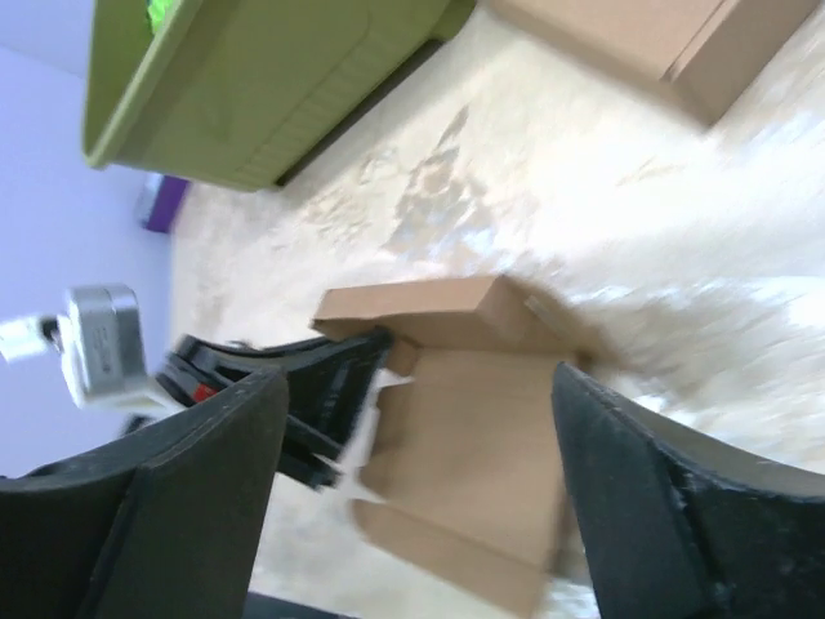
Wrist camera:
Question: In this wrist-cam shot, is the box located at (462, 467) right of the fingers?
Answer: Yes

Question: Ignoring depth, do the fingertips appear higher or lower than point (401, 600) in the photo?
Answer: Higher

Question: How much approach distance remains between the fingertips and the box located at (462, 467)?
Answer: Approx. 39 millimeters

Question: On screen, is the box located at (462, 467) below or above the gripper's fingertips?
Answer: Below

